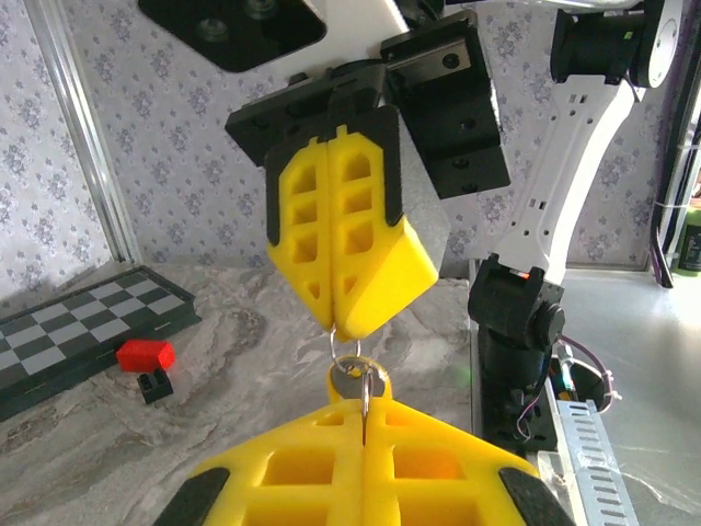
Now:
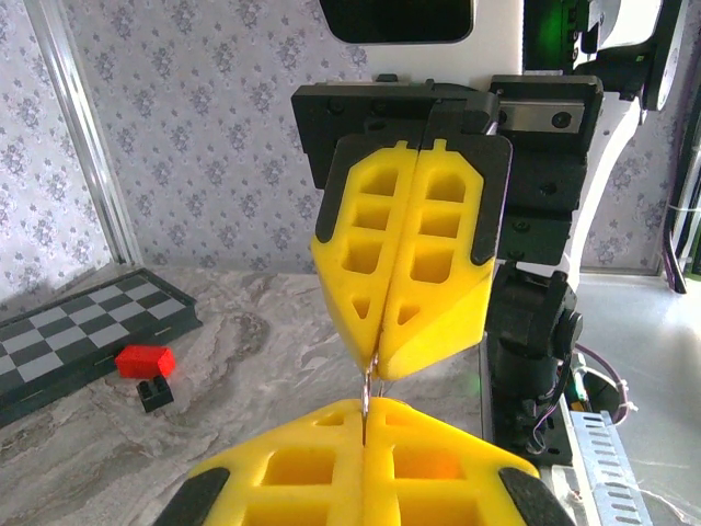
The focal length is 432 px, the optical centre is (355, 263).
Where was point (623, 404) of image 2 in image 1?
[608, 394]
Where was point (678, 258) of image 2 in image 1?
[665, 253]
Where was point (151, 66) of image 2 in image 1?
[150, 67]
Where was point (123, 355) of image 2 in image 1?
[123, 349]
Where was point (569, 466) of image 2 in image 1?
[554, 451]
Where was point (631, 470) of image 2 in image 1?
[613, 455]
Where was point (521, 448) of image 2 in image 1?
[508, 435]
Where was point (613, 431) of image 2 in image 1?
[598, 418]
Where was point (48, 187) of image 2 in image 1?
[49, 187]
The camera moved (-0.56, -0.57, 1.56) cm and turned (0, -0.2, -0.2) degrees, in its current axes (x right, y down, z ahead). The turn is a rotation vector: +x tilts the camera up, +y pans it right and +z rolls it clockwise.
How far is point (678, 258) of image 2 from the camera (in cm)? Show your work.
Same point in image 1: (665, 253)
Lens distortion: small
With the camera's turn undone = (665, 253) rotated by (0, 0.2, 0.2) degrees = (667, 254)
Parallax in x = 667 − 678 = -11 px
Pixels from centre = 667 − 355 = 312 px
Depth = (focal length × move right − pixels from centre × move ahead) ÷ parallax = (432 × (-0.56) − 312 × 1.56) ÷ (-11) = (-241.92 − 486.72) ÷ (-11) = -728.64 ÷ (-11) = 66.2 cm
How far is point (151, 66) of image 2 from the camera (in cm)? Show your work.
Same point in image 1: (150, 67)
Lens distortion: small
With the camera's turn undone = (150, 67) rotated by (0, 0.2, 0.2) degrees = (153, 67)
Parallax in x = 153 − 151 = 2 px, too small to triangulate
Estimated depth ≈ 74.6 cm
